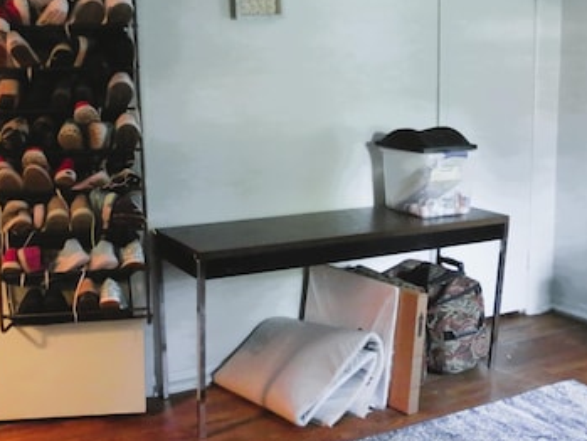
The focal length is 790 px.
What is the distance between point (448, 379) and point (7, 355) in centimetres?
180

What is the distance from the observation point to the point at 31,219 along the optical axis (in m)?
2.77

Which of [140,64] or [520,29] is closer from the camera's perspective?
[140,64]

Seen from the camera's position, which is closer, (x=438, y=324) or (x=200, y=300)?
(x=200, y=300)

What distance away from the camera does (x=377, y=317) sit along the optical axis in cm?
331

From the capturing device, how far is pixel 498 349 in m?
3.85

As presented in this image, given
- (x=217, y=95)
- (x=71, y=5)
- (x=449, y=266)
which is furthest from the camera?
(x=449, y=266)

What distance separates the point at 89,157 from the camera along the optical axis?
9.45 ft

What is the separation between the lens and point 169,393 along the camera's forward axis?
332cm

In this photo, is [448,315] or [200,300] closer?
[200,300]

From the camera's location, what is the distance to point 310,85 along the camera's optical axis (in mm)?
3473

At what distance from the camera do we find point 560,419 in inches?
120

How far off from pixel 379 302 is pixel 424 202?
0.49 meters

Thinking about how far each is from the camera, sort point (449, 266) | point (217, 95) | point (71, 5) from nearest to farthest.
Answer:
point (71, 5)
point (217, 95)
point (449, 266)

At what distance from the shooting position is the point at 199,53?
3195 mm

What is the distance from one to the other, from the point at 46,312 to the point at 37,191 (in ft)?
1.46

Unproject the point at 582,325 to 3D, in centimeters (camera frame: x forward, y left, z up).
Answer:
(419, -152, -55)

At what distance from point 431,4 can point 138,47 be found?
150 centimetres

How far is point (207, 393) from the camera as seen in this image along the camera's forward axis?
335cm

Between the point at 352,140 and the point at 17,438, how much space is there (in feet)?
6.07

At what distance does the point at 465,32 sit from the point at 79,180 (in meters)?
2.09

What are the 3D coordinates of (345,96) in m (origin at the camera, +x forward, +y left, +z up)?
(3.58, -0.24, 0.56)

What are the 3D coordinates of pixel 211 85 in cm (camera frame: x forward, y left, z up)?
(324, 34, 56)
